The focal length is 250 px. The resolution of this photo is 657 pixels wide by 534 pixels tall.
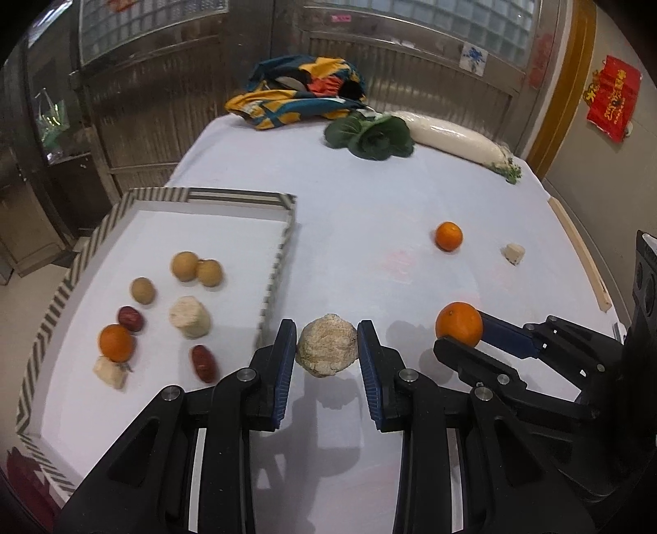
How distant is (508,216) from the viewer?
0.348m

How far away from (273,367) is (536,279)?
36.4 cm

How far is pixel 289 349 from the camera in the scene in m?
0.098

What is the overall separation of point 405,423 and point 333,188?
0.989 feet

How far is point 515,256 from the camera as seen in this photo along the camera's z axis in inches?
10.44

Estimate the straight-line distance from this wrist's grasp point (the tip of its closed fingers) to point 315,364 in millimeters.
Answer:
23

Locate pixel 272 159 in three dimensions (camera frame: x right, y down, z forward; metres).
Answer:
(-0.082, -0.169, 0.362)

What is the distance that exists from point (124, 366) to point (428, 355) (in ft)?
0.850

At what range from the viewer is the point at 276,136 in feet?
1.373

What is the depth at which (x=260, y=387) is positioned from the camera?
76mm

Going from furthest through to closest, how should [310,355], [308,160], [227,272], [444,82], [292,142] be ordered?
1. [444,82]
2. [292,142]
3. [308,160]
4. [227,272]
5. [310,355]

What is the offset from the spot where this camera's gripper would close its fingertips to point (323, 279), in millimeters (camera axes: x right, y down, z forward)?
(-1, -24, 100)

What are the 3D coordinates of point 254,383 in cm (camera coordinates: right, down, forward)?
(-2.3, 3.8, 7.4)

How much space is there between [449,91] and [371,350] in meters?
0.750

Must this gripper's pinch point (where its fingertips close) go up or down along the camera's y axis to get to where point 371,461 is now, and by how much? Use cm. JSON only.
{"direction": "down", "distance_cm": 10.0}

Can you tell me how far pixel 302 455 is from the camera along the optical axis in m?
0.137

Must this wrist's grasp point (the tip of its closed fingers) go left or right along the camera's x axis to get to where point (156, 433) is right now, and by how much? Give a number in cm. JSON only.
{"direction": "left", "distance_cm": 5.0}

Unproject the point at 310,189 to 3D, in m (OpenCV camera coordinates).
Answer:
(-0.020, -0.102, 0.317)

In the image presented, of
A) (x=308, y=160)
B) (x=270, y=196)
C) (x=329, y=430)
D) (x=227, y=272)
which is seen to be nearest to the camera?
(x=329, y=430)

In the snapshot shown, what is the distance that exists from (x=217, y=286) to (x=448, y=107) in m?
0.741

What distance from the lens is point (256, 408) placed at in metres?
0.068

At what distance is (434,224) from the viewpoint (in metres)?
0.300

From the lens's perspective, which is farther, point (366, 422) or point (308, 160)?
point (308, 160)

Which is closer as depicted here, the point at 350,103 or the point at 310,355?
the point at 310,355

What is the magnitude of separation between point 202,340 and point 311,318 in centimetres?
9.2

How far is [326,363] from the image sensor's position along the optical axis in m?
0.109

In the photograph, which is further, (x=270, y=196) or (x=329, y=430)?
(x=270, y=196)
